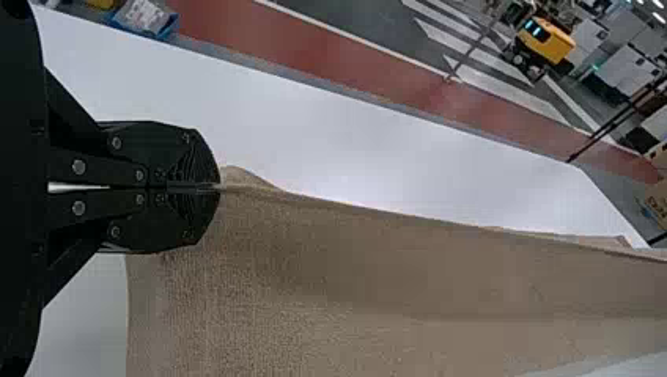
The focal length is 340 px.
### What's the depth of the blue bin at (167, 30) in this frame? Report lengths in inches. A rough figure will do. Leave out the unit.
69

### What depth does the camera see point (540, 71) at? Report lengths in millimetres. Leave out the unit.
5555

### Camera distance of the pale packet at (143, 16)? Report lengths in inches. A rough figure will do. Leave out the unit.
64

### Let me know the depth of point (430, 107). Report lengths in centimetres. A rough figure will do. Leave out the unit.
297

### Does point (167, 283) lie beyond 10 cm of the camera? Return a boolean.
true

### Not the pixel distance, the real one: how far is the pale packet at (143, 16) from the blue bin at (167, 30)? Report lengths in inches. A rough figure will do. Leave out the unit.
5

